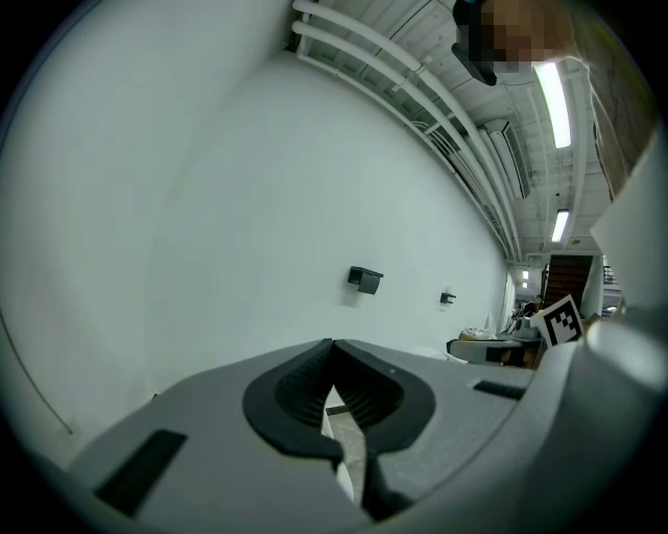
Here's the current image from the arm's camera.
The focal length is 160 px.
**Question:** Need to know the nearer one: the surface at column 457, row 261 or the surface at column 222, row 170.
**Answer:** the surface at column 222, row 170

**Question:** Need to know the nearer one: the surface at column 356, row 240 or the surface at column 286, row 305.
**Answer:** the surface at column 286, row 305

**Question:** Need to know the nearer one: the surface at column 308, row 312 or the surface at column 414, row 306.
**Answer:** the surface at column 308, row 312

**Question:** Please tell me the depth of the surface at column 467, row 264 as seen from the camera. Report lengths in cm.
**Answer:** 165.1 cm

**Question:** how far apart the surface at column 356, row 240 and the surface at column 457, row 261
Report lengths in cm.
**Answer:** 140.8 cm

